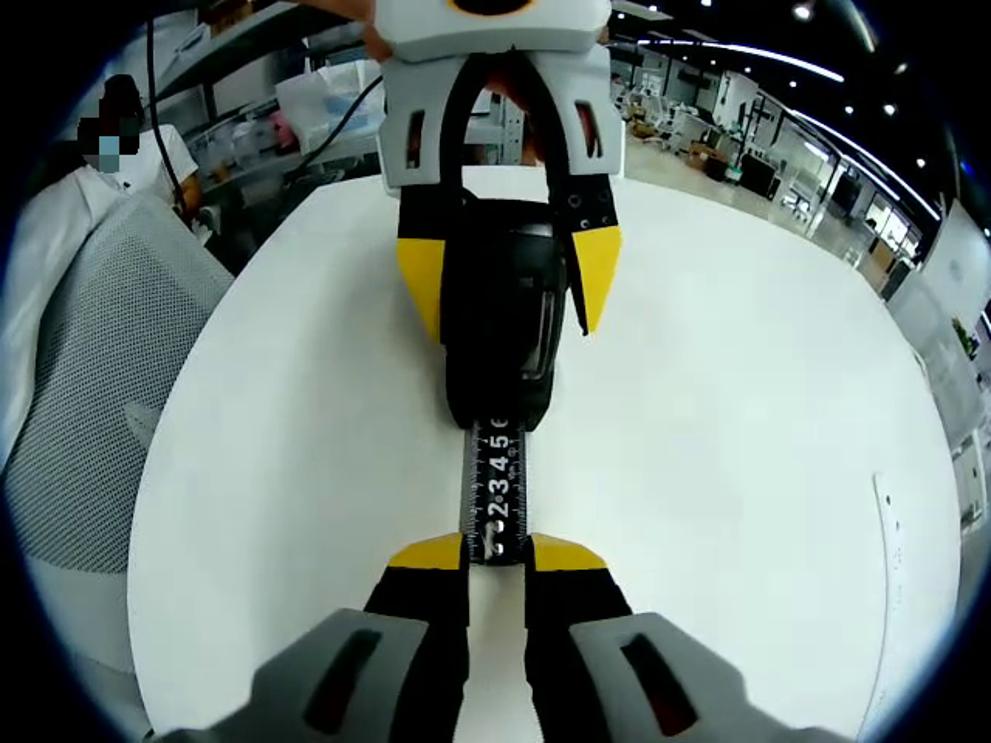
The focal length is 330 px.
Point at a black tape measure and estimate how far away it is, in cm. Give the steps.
Location: (497, 441)
Opposite edges: (466, 492), (525, 492)
Span in the image = 525 - 466 = 59 px
True span ~ 2.3 cm
Depth = focal length * true span / span in the image = 330 * 2.3 / 59 = 12.9 cm
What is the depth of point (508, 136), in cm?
67.6
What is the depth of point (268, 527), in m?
0.120
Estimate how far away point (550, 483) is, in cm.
14.3
